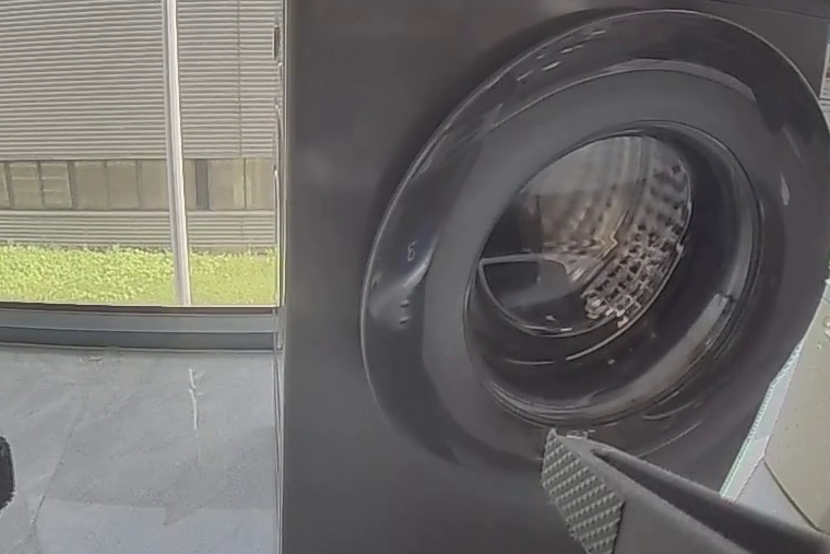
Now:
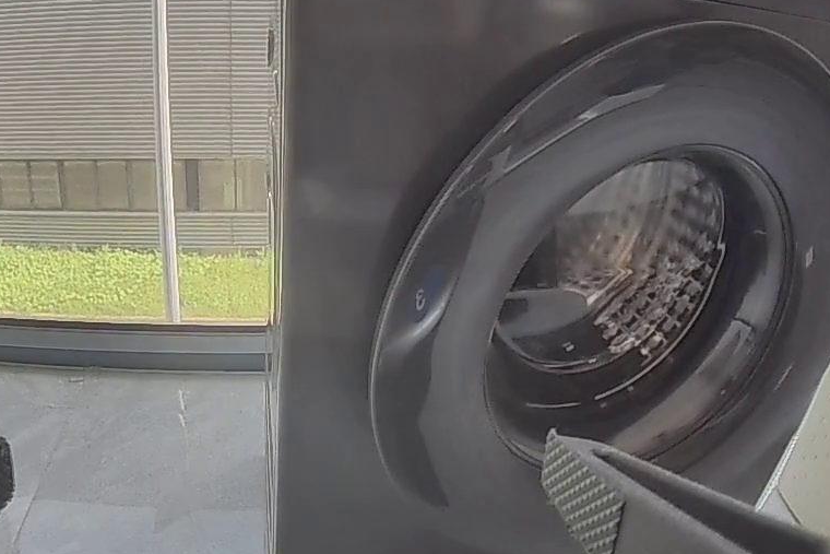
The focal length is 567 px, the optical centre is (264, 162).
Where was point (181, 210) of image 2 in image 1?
[192, 208]
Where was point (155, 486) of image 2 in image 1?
[171, 455]
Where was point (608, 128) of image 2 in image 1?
[571, 108]
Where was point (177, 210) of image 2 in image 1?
[187, 207]
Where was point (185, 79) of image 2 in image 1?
[194, 78]
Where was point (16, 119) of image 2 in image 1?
[36, 112]
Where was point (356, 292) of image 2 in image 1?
[350, 252]
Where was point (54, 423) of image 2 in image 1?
[75, 398]
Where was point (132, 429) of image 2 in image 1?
[149, 403]
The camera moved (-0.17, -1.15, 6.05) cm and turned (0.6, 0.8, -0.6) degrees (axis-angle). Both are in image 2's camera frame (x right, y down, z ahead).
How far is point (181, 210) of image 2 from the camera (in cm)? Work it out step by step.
In image 1: (192, 208)
Lens distortion: small
Corrected for the turn = (192, 208) rotated by (-0.6, -0.8, 0.6) degrees = (183, 213)
Shift in y = 213 - 210 = 3 px, too small to triangulate
Depth by eye ≈ 105.4 cm
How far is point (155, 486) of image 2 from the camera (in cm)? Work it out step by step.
In image 1: (171, 455)
Lens distortion: too large to triangulate
Depth by eye ≈ 78.3 cm
